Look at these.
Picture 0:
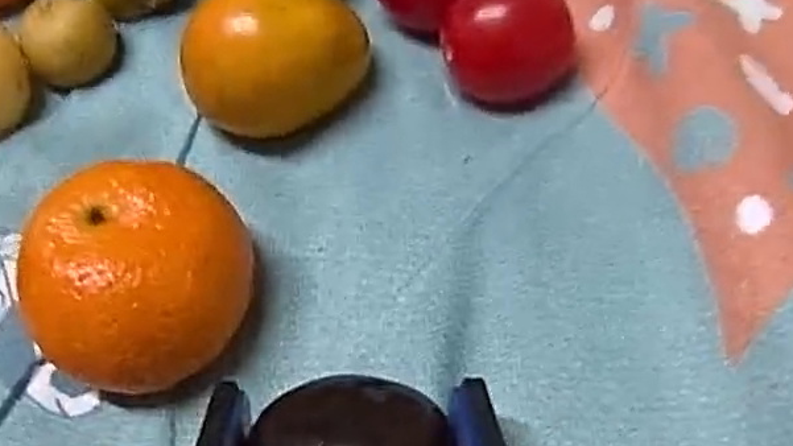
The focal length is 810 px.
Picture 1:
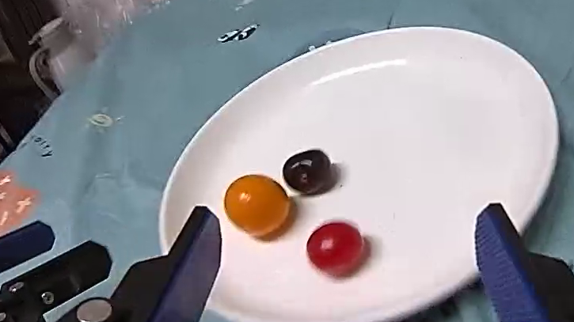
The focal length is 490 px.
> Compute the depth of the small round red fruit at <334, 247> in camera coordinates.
9.4 inches
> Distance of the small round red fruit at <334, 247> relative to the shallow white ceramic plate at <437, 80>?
6.2 inches
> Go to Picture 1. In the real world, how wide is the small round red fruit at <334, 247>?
1.2 inches
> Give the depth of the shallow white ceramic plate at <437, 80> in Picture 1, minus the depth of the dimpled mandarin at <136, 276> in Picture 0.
8.6 inches
